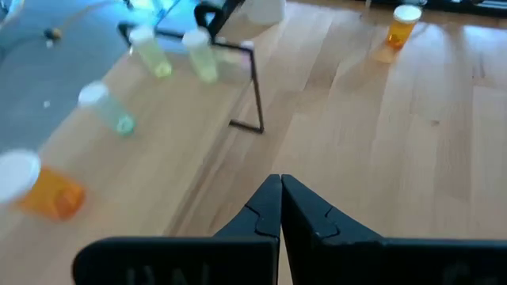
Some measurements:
Which direction, left or right in the image, do you nudge the white cap located at (20, 161) to move it farther from the smaller bottle located at (196, 39)?
left
Turned a quarter turn counterclockwise, would the small bottle located at (141, 36) sit above the white cap located at (20, 161) in the picture?
yes
If you crop this photo a little at a time from the top edge, which of the small bottle located at (141, 36) or the white cap located at (20, 161) gets cut off first?
the small bottle
Would a gripper starting at the right edge of the image have more or less risk of hitting the small bottle located at (141, 36) than one at the left edge?
less
